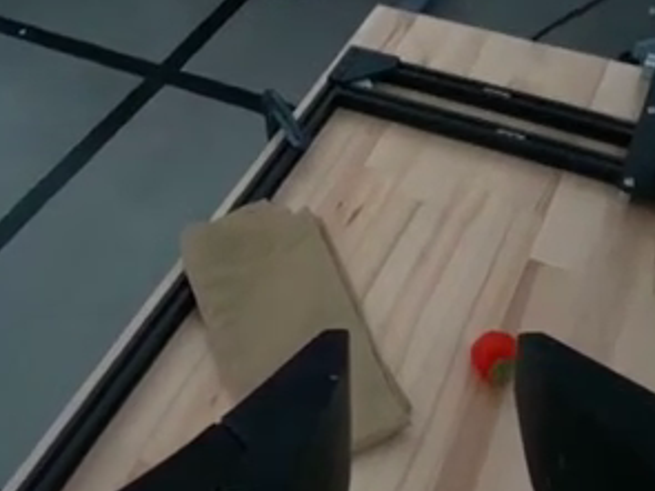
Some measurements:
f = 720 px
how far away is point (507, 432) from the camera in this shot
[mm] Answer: About 536 millimetres from the camera.
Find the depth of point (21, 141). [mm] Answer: Depth: 2115 millimetres.
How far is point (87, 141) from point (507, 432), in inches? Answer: That's roughly 71.6 inches.
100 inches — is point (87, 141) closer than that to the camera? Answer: yes
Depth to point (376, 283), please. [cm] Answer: Maybe 64.1 centimetres.
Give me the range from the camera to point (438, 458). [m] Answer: Depth: 0.528 metres.
